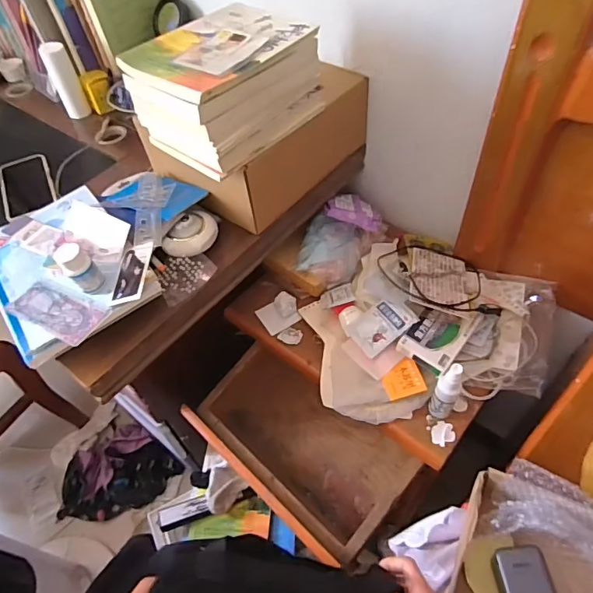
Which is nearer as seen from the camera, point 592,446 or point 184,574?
point 184,574

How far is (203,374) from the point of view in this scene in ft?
2.737

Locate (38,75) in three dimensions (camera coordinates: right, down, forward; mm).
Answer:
(-595, -509, 1044)

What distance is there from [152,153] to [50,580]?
0.938m

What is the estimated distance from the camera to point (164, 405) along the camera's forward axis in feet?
2.799

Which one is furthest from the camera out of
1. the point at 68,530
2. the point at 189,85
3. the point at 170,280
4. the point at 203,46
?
the point at 68,530

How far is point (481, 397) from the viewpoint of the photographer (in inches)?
25.92

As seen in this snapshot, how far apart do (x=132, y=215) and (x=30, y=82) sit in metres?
0.701

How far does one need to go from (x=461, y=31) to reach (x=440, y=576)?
0.738 metres

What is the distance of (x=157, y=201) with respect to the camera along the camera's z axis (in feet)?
2.192

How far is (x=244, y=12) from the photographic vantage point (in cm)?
62.6

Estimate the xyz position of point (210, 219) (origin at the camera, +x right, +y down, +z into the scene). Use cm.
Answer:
(-12.8, -11.4, 67.5)

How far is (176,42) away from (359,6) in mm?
291

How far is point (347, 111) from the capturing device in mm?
723

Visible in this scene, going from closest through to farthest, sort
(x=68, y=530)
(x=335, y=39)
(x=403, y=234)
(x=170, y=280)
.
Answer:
(x=170, y=280) < (x=335, y=39) < (x=403, y=234) < (x=68, y=530)

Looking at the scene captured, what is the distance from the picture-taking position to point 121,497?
1.163 m

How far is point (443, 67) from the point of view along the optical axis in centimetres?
67.0

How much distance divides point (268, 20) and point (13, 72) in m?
0.814

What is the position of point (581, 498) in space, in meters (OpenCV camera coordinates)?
(0.332, 0.235, 0.528)

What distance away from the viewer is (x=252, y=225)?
680mm

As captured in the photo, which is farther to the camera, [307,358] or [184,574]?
[307,358]

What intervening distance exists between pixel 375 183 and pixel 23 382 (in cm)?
96.0
